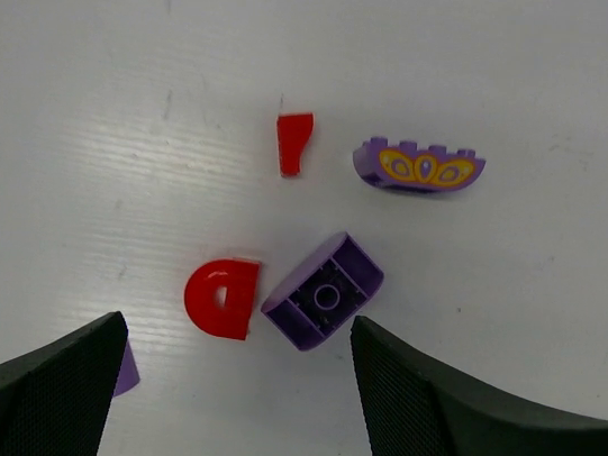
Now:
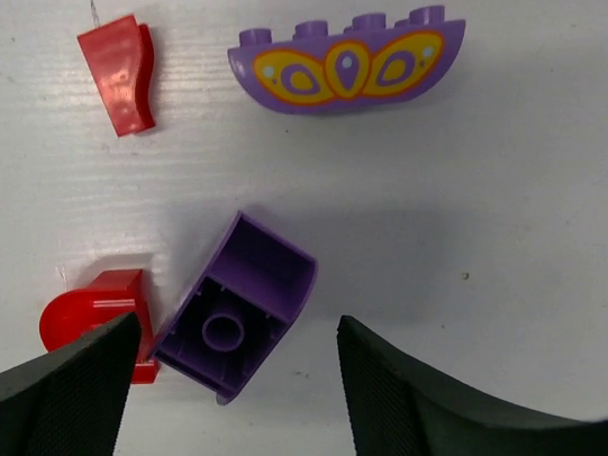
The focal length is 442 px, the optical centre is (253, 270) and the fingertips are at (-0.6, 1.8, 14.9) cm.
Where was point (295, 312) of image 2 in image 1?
[370, 295]
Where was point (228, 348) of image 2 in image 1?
[327, 308]
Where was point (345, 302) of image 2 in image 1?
[396, 302]
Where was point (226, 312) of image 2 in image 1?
[332, 285]
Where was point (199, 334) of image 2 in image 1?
[311, 296]
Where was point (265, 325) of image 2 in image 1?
[350, 298]
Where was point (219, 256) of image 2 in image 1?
[335, 252]
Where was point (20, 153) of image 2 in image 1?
[207, 170]
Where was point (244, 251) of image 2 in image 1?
[340, 256]
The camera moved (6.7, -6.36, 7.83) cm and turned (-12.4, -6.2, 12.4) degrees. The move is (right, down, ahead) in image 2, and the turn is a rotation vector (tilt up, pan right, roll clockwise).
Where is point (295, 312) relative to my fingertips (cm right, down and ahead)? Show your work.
In image 1: (370, 295)
Lens distortion: small
With the camera's turn undone = (370, 295) rotated by (12.4, 6.2, -12.4) degrees = (417, 166)
Shift in y = 166 - 312 = -146 px
Pixels from centre = 166 - 270 = -104 px
Depth = (focal length × move down - pixels from centre × move ahead) / shift = (442 × (-6.36) - (-104) × 7.83) / (-146) = (-2811.12 - (-814.32)) / (-146) = -1996.8 / (-146) = 13.7 cm
Right of the camera = (x - centre x) × depth / focal length = (295 - 253) × 13.7 / 442 = 1.3 cm
Down from the camera = (y - centre y) × depth / focal length = (312 - 270) × 13.7 / 442 = 1.3 cm
Offset = (right, down, depth) - fingertips = (1.3, 1.3, 13.7) - (-0.6, 1.8, 14.9) = (1.9, -0.5, -1.2) cm
If I closed now, would that point be between the fingertips? maybe
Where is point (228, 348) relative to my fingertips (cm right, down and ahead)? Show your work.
In image 1: (327, 308)
Lens distortion: small
With the camera's turn undone = (327, 308) rotated by (12.4, 6.2, -12.4) degrees = (374, 190)
Shift in y = 190 - 348 = -158 px
Pixels from centre = 190 - 270 = -80 px
Depth = (focal length × move down - pixels from centre × move ahead) / shift = (442 × (-6.36) - (-80) × 7.83) / (-158) = (-2811.12 - (-626.4)) / (-158) = -2184.72 / (-158) = 13.8 cm
Right of the camera = (x - centre x) × depth / focal length = (228 - 253) × 13.8 / 442 = -0.8 cm
Down from the camera = (y - centre y) × depth / focal length = (348 - 270) × 13.8 / 442 = 2.4 cm
Offset = (right, down, depth) - fingertips = (-0.8, 2.4, 13.8) - (-0.6, 1.8, 14.9) = (-0.2, 0.6, -1.1) cm
If I closed now, would that point be between the fingertips? yes
